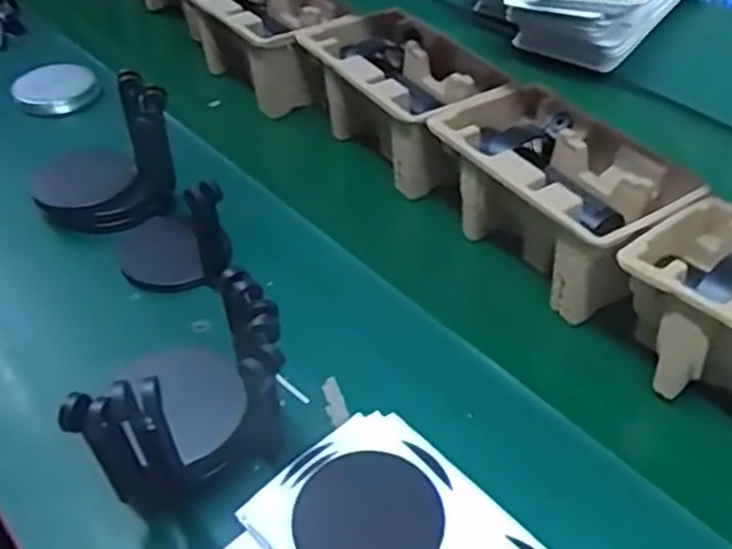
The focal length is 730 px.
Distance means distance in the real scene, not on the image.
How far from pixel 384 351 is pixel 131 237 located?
0.904 ft

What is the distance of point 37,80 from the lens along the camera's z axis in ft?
3.000

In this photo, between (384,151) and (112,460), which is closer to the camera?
(112,460)

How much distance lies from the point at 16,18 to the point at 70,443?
28.74 inches

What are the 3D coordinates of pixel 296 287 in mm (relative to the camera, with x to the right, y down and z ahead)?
(-66, 12, 699)

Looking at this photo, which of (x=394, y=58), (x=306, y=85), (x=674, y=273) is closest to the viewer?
(x=674, y=273)

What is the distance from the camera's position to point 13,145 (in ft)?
2.798

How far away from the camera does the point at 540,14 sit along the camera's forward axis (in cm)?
99.7

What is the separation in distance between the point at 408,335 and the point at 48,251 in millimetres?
362

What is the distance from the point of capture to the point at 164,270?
0.680 m

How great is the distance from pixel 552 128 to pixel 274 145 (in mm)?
353

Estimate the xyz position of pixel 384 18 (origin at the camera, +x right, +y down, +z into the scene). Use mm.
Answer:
(21, -296, 850)

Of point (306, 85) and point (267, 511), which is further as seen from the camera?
point (306, 85)

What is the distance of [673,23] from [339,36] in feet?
1.958

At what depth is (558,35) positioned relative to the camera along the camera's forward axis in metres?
0.991

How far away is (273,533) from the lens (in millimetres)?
470

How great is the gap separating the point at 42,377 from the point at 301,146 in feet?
1.348

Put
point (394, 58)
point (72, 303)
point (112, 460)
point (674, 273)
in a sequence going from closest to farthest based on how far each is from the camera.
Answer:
1. point (112, 460)
2. point (674, 273)
3. point (72, 303)
4. point (394, 58)

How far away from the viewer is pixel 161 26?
1129mm

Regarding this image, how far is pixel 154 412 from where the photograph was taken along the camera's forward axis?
413mm

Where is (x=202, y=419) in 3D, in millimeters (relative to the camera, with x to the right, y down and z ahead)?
(-125, 111, 570)

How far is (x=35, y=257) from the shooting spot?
2.364ft
